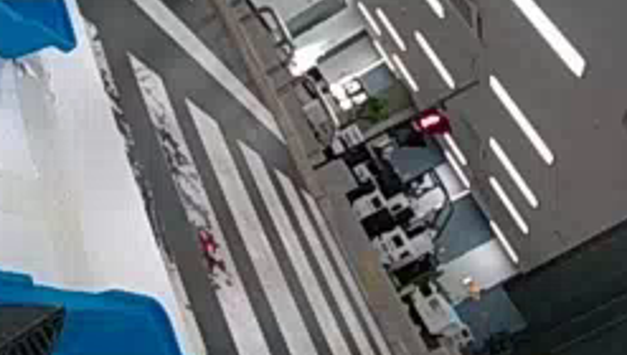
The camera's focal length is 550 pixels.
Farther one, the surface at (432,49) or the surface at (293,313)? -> That would be the surface at (432,49).
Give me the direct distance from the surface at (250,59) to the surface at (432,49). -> Looks like 2.47 meters.
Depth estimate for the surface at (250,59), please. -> It's about 7.49 meters away.
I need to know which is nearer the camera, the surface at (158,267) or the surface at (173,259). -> The surface at (158,267) sits closer.
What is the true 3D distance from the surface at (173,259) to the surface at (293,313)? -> Around 1.50 meters.
